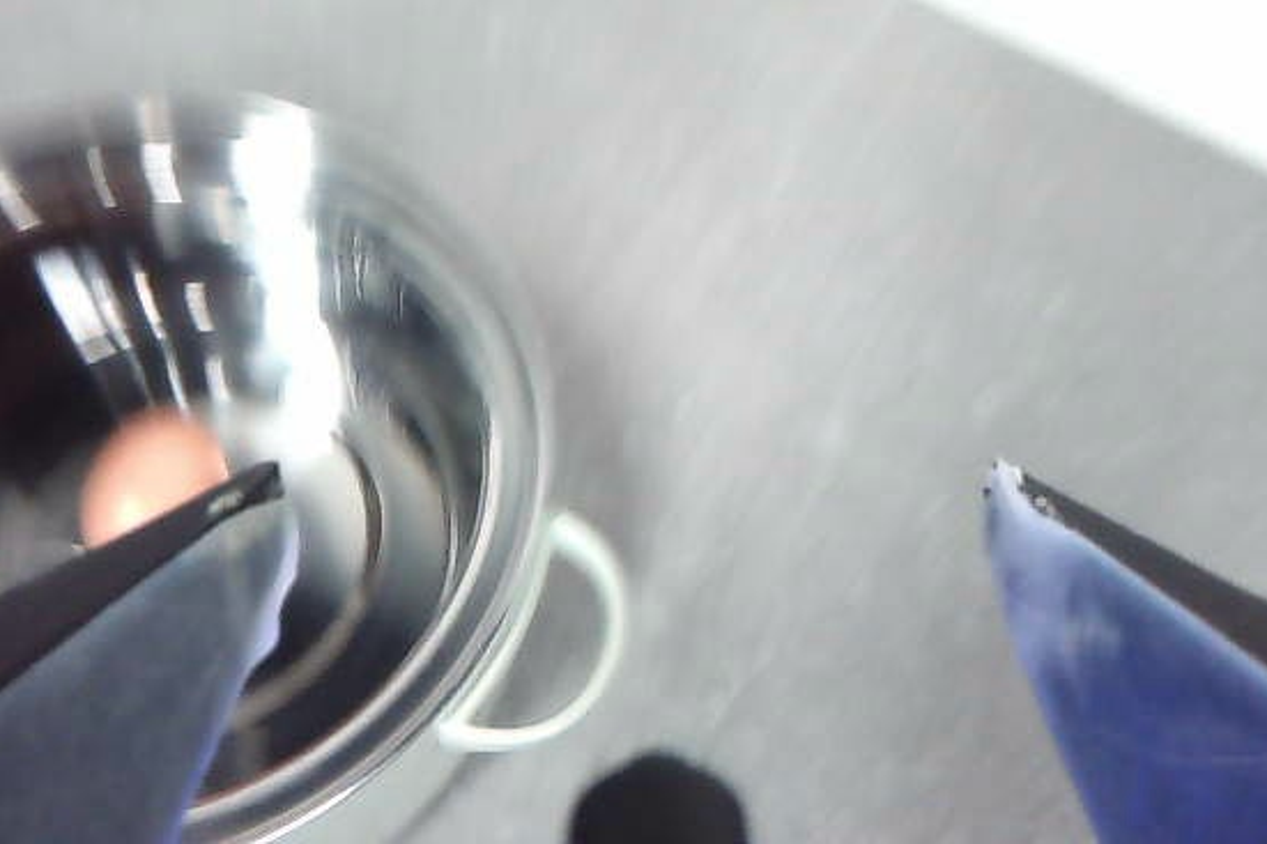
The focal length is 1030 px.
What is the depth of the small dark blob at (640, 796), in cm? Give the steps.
Actual size: about 6.2 cm
Endpoints: (580, 796), (736, 796)
Size in the image = 736 - 580 = 156 px
Distance = focal length * actual size / size in the image = 1030 * 6.2 / 156 = 40.9 cm
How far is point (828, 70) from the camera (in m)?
0.642
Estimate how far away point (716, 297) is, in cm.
53.8
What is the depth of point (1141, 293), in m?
0.592
